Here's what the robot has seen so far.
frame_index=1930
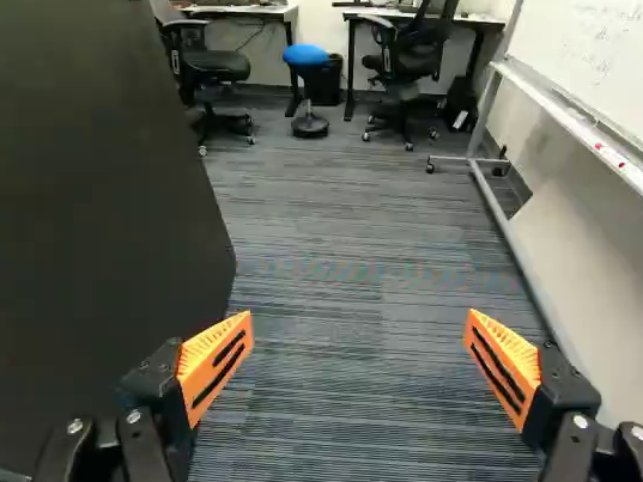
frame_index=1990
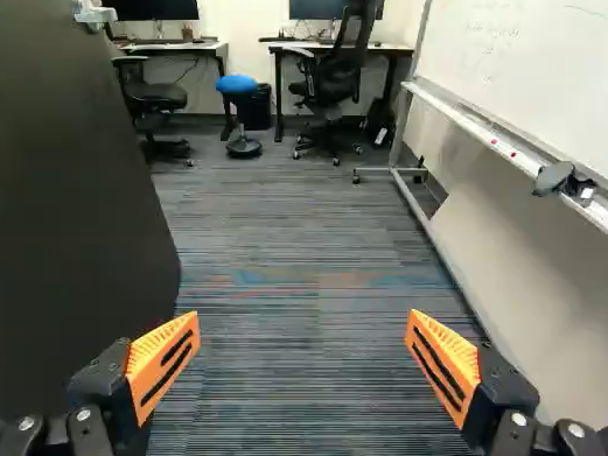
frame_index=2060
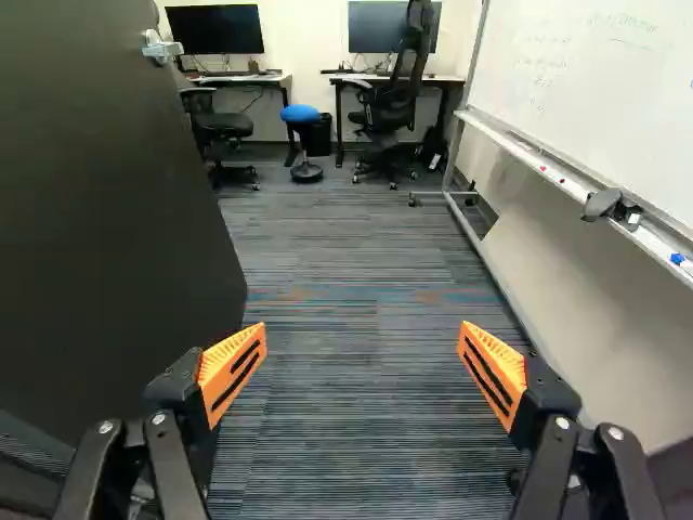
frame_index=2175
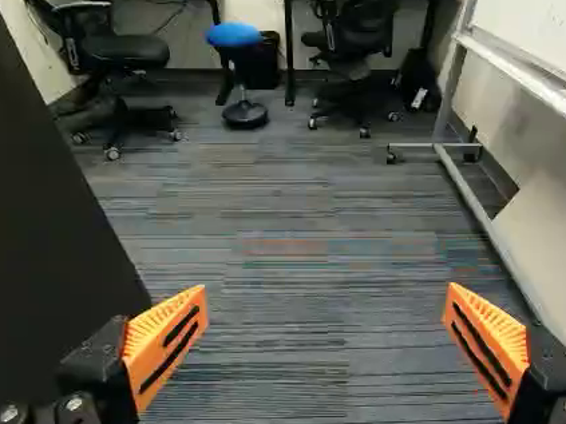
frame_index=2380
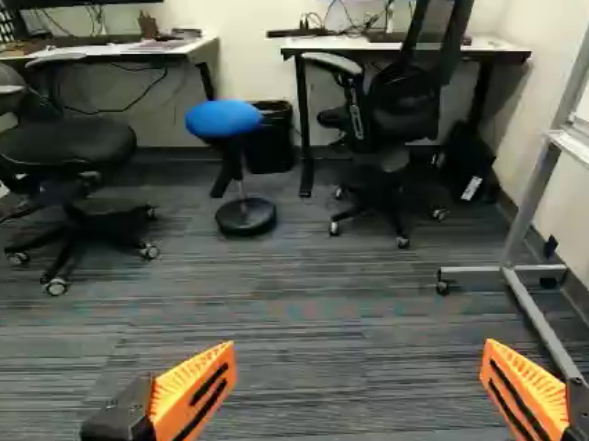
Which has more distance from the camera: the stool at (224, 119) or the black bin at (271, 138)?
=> black bin
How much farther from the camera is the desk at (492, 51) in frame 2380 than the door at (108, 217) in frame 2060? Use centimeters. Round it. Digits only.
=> 120
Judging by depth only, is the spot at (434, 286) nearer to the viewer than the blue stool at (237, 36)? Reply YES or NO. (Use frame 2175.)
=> YES
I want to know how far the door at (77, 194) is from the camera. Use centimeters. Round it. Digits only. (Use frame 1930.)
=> 48
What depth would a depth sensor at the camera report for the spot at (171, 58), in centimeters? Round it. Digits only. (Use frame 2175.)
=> 301
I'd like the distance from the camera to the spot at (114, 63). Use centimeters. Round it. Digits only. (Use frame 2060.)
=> 48
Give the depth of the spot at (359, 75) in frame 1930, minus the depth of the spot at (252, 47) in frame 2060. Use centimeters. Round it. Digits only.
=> 59
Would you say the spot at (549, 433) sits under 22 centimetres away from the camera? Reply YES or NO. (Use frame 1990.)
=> YES
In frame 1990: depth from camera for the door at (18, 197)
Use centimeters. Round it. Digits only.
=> 42
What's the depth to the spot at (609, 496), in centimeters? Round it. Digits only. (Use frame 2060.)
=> 9
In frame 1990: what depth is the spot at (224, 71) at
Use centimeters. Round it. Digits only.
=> 304
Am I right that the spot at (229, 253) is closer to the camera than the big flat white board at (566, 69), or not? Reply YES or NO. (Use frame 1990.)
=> NO
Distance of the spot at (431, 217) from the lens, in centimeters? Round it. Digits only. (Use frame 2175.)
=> 146
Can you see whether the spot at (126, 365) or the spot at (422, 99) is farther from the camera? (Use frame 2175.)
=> spot at (422, 99)
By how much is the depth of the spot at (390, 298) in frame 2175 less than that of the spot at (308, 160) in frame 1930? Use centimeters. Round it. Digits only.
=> 100
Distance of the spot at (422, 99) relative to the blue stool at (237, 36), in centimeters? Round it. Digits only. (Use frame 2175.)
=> 139
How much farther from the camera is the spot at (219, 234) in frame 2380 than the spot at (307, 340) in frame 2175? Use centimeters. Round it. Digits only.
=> 81
